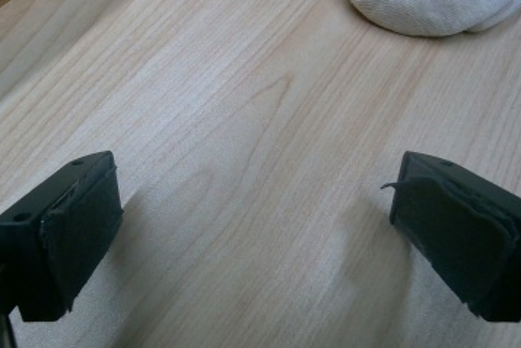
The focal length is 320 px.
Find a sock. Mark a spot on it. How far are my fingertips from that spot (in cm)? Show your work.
Where the fingertips would meet: at (260, 178), depth ≈ 11.2 cm
Sock: at (438, 13), depth ≈ 12.2 cm
Forward = object depth − fingertip depth = 12.2 − 11.2 = 1.0 cm
Right of the fingertips ≈ 7.0 cm
Down from the fingertips ≈ -6.4 cm
Distance = √(forward² + right² + down²) = √(1.0² + 7.0² + (-6.4)²) = 9.5 cm
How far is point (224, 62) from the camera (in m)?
0.125
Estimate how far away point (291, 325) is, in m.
0.087
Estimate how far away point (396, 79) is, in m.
0.123
